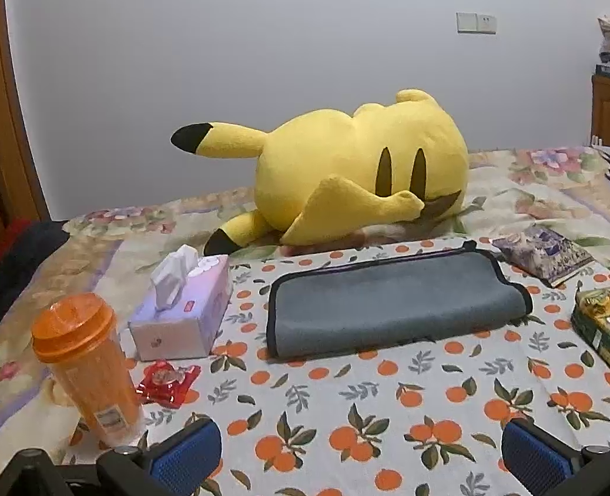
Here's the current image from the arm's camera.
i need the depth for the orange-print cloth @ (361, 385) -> 15.7 in
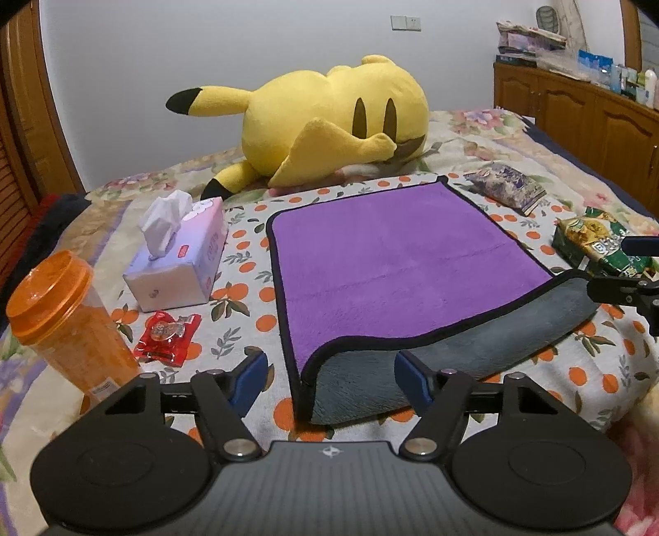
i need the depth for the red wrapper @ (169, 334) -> 10.2 in
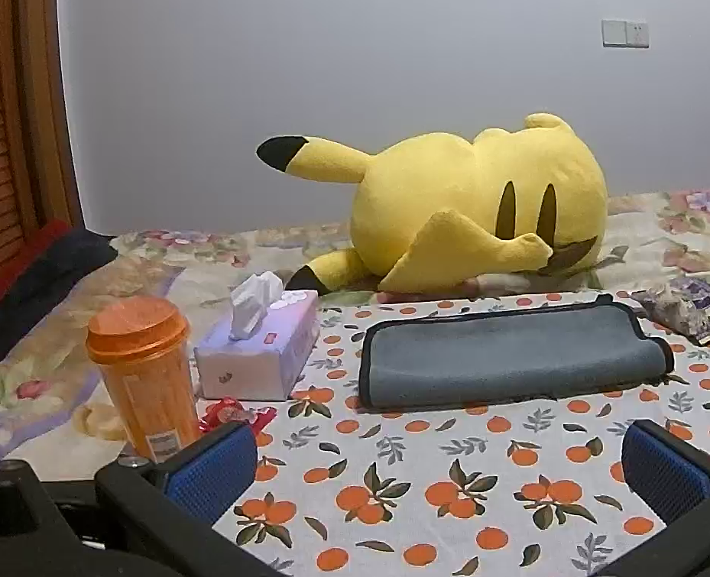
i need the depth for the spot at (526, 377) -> 19.3 in
